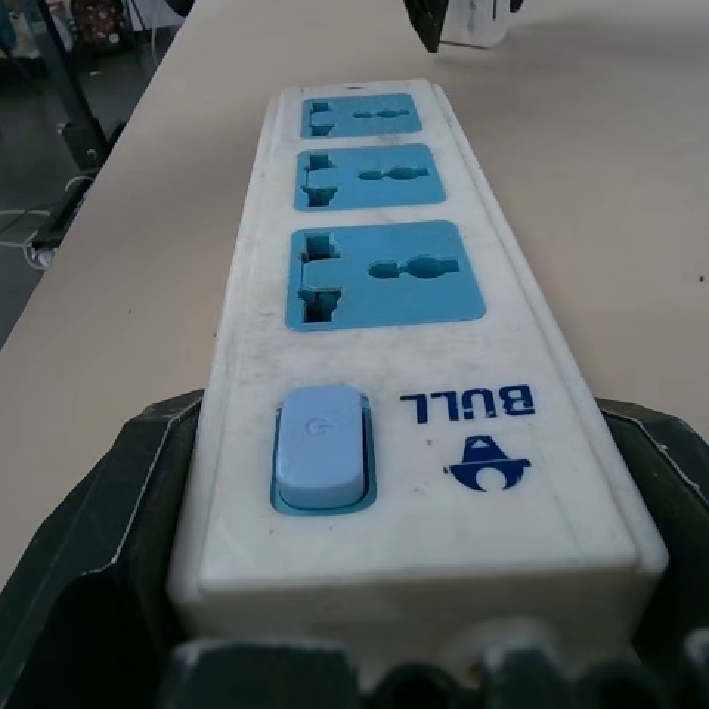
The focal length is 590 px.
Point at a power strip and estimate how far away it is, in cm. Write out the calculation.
Location: (387, 310)
Edge pixels: (217, 341), (601, 419)
Apparent span = sqrt((601 - 217)^2 + (419 - 341)^2) = 392 px
Physical span: about 5.8 cm
Distance = focal length * physical span / apparent span = 590 * 5.8 / 392 = 8.7 cm
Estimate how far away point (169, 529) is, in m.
0.067
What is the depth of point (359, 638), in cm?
6.6
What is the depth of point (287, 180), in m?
0.141
